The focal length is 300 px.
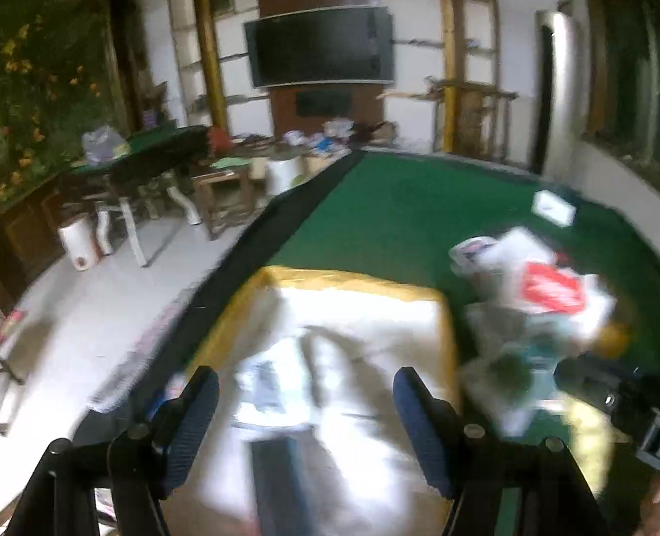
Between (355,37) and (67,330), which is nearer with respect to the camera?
(67,330)

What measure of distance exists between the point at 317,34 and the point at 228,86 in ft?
3.780

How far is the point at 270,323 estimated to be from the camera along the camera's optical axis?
30.3cm

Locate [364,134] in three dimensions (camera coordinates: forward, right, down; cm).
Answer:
(249.8, 31.4, -117.9)

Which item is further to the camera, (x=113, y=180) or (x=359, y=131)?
(x=359, y=131)

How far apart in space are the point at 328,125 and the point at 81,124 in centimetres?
258.8

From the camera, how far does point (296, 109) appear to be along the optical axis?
2663mm

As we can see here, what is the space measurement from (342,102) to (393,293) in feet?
8.818

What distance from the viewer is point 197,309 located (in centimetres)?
32.6

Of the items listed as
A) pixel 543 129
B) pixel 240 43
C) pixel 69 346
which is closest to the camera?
pixel 69 346

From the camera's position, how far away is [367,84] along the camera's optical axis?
232.9 centimetres

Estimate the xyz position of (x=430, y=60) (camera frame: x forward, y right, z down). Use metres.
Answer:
(2.022, 0.871, -1.751)

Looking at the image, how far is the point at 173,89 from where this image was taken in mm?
2749

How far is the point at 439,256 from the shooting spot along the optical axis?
40.7 cm

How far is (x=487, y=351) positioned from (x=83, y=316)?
2.139 metres

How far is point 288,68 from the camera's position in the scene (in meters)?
2.382

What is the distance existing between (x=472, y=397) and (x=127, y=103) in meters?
3.948

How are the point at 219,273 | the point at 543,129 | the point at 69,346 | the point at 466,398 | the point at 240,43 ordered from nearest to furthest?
the point at 466,398, the point at 219,273, the point at 69,346, the point at 543,129, the point at 240,43

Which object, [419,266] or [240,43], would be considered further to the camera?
[240,43]

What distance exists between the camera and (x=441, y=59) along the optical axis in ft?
6.491

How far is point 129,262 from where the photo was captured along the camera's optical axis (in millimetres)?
1926

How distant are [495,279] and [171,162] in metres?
2.026

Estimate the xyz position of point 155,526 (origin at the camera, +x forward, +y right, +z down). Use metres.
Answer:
(0.035, -0.033, 0.050)
